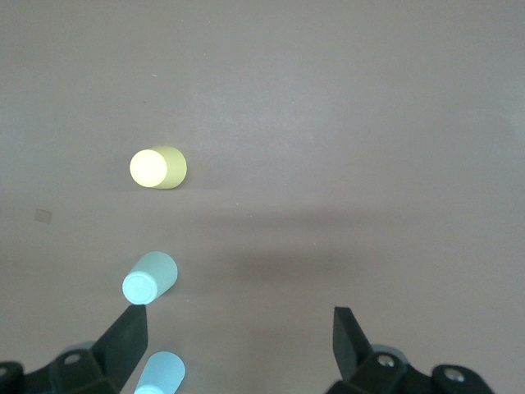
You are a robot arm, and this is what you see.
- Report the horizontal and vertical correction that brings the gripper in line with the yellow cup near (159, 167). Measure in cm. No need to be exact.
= left: 14, then up: 7
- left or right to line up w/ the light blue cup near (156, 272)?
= left
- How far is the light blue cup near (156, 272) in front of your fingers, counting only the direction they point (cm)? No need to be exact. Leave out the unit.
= 35
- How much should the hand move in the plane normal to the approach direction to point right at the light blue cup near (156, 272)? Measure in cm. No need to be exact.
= left: 16, then down: 10
